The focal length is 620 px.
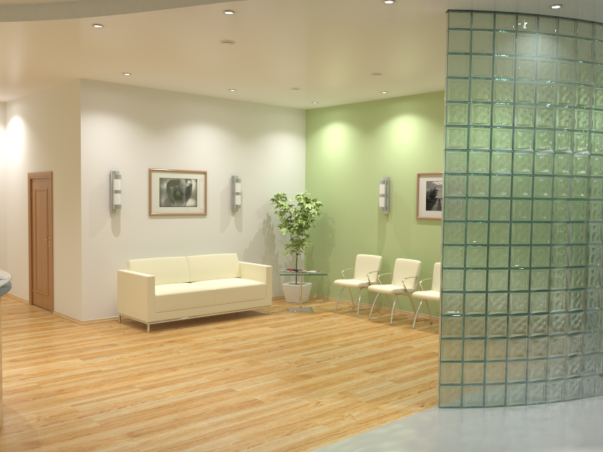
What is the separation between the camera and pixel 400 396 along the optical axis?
18.4 ft

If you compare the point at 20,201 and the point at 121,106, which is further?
the point at 20,201

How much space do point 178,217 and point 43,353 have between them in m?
3.12

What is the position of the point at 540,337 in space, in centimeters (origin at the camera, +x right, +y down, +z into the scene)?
(208, 98, 539)

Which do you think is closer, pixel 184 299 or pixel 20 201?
pixel 184 299

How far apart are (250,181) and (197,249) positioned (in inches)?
58.8

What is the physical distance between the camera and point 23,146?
33.4 ft

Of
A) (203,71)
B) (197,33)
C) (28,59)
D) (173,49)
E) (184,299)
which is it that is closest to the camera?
(197,33)

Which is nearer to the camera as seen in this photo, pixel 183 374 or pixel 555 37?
pixel 555 37

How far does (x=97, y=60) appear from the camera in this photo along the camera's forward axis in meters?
7.32

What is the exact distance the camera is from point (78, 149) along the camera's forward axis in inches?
337

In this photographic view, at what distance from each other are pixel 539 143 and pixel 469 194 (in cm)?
77

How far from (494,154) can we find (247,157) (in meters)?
5.73

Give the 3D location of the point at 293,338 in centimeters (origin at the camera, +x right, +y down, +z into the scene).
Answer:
(-10, 142, 786)

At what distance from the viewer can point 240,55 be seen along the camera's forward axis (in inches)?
272

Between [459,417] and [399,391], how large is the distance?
0.76 m

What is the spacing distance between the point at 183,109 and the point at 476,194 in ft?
18.4

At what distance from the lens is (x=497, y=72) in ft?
17.1

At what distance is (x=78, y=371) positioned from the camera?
6.31 metres

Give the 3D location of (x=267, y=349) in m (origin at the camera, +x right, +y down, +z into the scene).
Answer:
(-0.40, 1.45, 7.31)

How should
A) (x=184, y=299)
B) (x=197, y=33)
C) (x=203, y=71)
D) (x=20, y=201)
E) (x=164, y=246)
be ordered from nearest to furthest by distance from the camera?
(x=197, y=33) → (x=203, y=71) → (x=184, y=299) → (x=164, y=246) → (x=20, y=201)

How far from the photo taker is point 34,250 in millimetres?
9966

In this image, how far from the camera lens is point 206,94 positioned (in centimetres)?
962
